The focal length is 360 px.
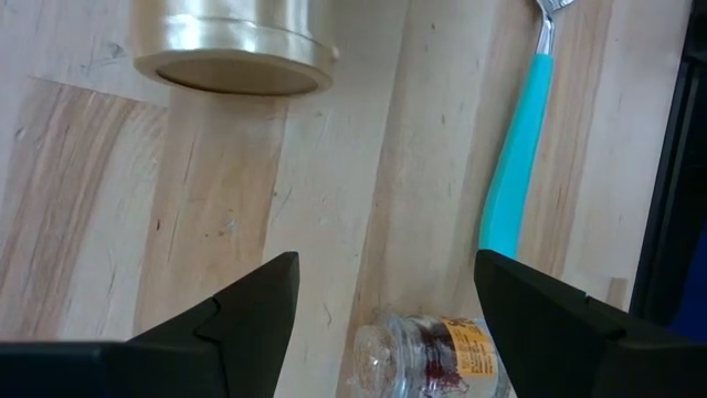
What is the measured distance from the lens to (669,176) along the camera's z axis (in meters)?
0.224

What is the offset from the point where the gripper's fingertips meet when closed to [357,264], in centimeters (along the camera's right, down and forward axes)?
(-1.0, 0.9, 5.3)

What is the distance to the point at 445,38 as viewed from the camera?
0.166 meters

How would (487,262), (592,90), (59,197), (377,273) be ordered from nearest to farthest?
1. (487,262)
2. (59,197)
3. (377,273)
4. (592,90)

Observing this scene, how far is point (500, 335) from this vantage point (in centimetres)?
9.1

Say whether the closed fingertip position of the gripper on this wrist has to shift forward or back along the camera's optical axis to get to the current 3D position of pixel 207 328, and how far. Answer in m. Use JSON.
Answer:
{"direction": "back", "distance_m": 0.048}

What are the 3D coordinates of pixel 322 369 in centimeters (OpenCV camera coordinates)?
(-1.6, 7.6, 16.2)

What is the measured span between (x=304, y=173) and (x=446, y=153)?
6.9cm

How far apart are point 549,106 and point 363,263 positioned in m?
0.130

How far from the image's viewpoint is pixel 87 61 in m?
0.123

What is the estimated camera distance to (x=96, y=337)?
0.132 metres

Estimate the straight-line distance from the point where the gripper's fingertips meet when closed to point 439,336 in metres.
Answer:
0.055

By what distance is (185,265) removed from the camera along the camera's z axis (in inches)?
5.48

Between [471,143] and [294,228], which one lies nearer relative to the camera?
[294,228]

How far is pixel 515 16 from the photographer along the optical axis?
17.7cm

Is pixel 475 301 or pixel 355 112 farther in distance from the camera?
pixel 475 301

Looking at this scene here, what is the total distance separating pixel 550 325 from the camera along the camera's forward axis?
7.2 cm

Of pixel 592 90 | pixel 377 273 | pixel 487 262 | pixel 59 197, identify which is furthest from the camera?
pixel 592 90

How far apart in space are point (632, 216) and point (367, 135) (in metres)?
0.180

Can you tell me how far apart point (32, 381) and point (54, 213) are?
114 mm

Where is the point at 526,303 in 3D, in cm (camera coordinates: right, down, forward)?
(3.8, 2.3, 8.0)

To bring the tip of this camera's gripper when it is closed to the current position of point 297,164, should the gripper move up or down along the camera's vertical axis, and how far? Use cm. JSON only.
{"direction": "up", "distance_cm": 3.5}

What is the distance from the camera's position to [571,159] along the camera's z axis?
19.8cm

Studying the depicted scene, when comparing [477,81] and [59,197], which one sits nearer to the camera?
[59,197]

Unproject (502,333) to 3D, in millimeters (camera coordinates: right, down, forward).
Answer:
(37, 34, 91)

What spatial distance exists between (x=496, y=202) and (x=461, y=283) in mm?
45

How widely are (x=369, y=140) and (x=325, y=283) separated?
0.216ft
